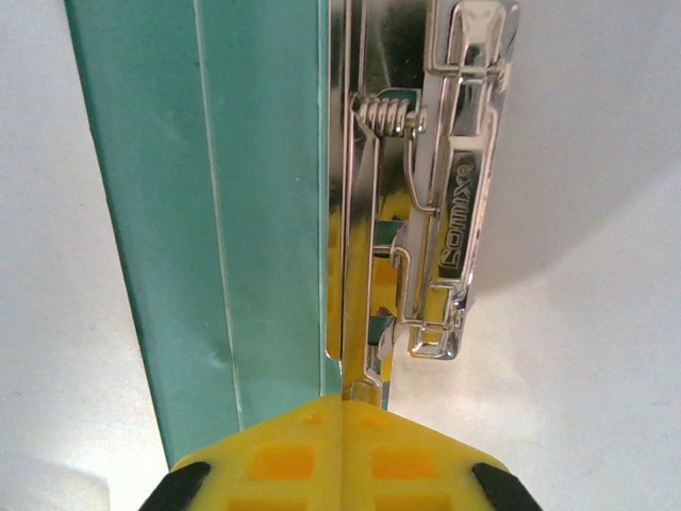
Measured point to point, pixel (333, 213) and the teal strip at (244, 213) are 2.0 cm apart.
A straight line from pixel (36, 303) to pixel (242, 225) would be 4.9 cm long.
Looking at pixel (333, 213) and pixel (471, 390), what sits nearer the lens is pixel (333, 213).
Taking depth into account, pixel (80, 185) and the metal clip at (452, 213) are 6.9 cm apart.
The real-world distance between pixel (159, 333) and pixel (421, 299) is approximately 5.7 cm.
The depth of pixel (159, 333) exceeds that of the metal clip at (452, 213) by 2.2 cm.
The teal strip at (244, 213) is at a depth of 8.1 cm.
